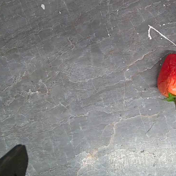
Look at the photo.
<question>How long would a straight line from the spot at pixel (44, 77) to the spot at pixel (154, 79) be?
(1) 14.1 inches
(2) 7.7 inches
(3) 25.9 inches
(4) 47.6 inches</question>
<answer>(2)</answer>
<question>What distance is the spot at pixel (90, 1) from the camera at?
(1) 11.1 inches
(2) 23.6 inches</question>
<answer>(1)</answer>
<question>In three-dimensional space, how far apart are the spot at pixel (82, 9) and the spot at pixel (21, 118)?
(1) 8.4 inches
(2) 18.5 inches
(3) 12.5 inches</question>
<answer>(1)</answer>
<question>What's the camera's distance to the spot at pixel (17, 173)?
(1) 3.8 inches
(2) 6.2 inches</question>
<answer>(1)</answer>
